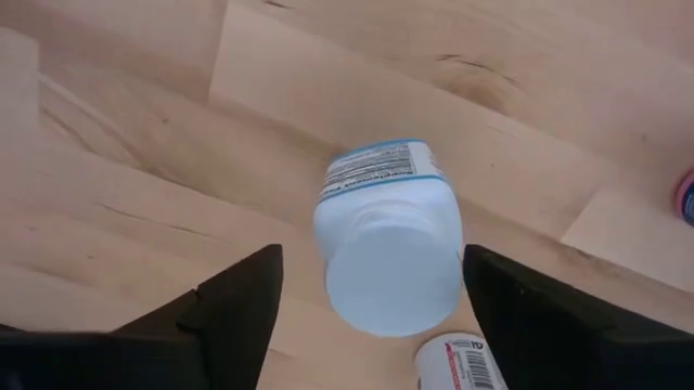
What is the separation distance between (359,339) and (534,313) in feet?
0.533

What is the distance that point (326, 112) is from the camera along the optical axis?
163 millimetres

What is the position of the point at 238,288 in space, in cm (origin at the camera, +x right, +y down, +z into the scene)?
(-2.3, 1.9, 7.4)

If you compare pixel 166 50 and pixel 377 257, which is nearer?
pixel 377 257

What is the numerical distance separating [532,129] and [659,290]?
0.122 meters

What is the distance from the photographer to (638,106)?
0.152m

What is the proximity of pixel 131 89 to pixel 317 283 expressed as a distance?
0.451 feet

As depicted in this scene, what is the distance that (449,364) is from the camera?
0.196 metres

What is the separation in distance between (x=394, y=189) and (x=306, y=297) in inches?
4.96

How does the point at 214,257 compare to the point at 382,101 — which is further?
the point at 214,257

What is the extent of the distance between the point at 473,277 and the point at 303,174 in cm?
10.2

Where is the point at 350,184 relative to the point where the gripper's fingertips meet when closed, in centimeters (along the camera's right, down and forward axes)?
(-0.9, -2.3, 0.9)

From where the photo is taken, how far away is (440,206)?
0.334 feet

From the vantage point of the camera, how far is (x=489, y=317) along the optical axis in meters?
0.091

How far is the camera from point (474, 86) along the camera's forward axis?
0.153 meters

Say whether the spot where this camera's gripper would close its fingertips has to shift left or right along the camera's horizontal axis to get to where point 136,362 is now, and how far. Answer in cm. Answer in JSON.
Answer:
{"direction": "left", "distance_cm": 3.6}

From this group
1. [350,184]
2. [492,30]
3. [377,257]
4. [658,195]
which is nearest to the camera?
[377,257]

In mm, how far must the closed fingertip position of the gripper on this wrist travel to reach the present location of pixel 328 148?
77

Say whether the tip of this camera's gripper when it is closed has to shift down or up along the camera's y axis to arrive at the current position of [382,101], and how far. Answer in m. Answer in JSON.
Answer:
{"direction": "up", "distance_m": 0.062}

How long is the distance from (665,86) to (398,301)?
15.1 cm

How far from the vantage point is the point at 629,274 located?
18.6cm

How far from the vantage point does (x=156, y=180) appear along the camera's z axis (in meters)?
0.184

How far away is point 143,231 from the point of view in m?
0.198

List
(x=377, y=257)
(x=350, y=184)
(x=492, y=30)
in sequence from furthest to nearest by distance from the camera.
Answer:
(x=492, y=30) → (x=350, y=184) → (x=377, y=257)

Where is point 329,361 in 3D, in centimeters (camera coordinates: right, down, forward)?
(-1.1, 10.7, 22.9)

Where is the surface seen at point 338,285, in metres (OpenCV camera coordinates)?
(-0.002, 0.025, 0.099)
